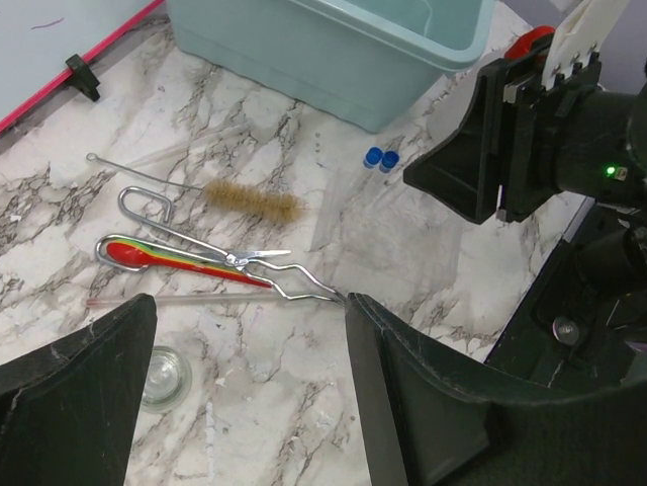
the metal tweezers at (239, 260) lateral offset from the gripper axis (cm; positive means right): -2.2
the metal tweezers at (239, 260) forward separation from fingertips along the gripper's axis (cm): 16.1
